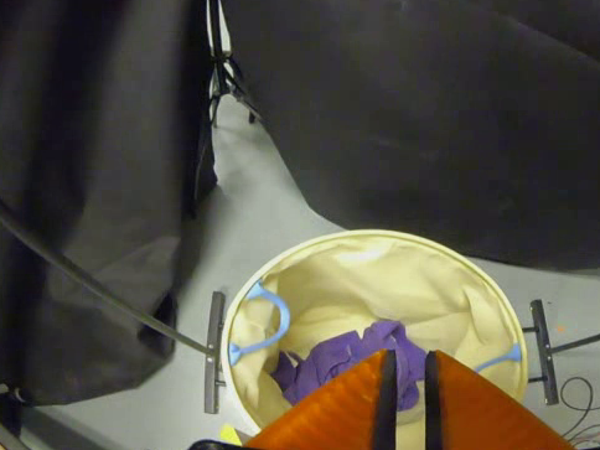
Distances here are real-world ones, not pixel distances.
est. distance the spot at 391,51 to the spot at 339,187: 30.7 centimeters
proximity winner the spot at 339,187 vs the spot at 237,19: The spot at 237,19
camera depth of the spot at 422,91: 49.8 centimeters
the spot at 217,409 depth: 51.4 centimeters
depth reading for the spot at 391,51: 46.5 centimeters
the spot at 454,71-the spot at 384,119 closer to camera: The spot at 454,71
